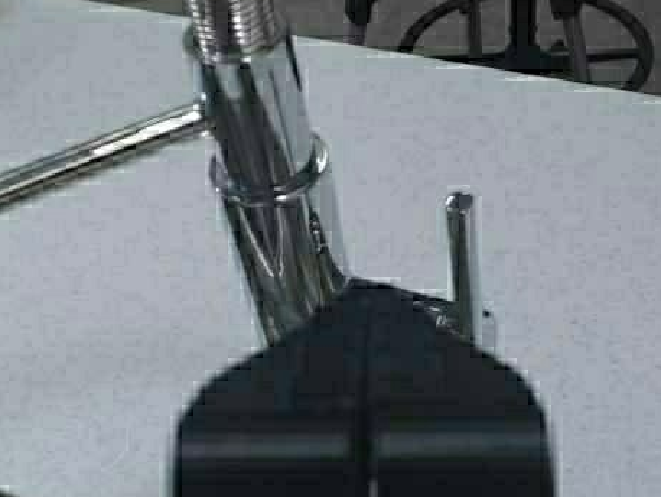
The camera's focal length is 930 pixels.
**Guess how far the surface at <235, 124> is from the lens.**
Approximately 28.2cm

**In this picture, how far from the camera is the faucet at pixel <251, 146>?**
Approximately 28.8cm

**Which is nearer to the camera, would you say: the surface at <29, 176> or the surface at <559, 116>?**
The surface at <29, 176>

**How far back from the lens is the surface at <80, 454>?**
Approximately 54.2cm

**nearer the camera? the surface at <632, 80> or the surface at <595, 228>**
The surface at <595, 228>

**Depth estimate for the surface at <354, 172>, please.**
Approximately 69.3cm

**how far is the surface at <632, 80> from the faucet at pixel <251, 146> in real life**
Approximately 148.8cm

